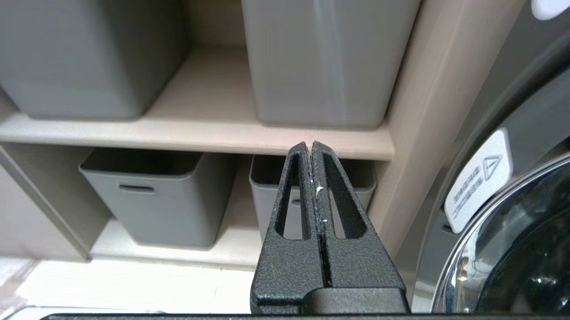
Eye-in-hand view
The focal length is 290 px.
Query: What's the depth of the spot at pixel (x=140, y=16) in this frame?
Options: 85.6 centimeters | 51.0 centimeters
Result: 51.0 centimeters
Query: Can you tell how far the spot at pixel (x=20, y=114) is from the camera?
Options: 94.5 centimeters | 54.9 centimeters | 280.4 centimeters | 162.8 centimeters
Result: 54.9 centimeters
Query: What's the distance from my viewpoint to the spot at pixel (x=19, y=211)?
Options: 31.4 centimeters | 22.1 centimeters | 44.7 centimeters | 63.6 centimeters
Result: 63.6 centimeters
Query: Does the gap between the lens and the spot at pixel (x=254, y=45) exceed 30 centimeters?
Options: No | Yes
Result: Yes
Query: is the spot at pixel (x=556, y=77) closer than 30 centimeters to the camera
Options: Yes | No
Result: Yes
